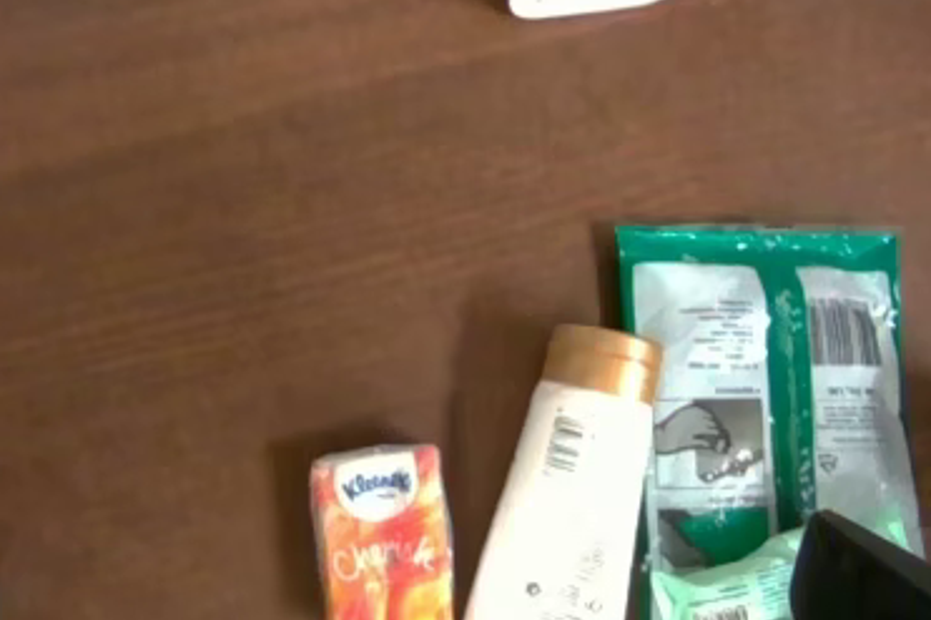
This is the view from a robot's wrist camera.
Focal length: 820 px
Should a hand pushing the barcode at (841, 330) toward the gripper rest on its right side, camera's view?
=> yes
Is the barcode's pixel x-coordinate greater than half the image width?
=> yes
